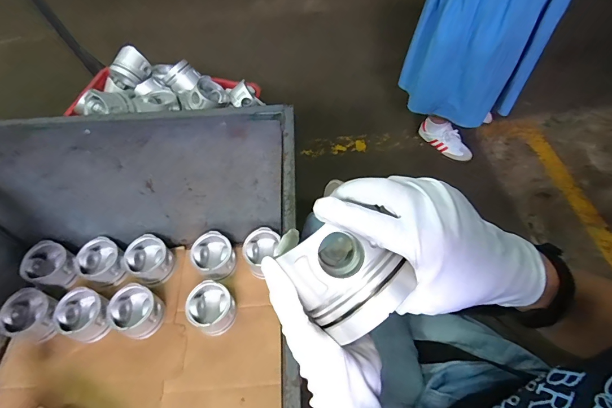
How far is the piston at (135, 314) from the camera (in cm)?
84.6
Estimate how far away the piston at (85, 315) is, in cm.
85.4
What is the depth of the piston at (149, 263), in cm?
92.0
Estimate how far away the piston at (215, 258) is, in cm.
89.5
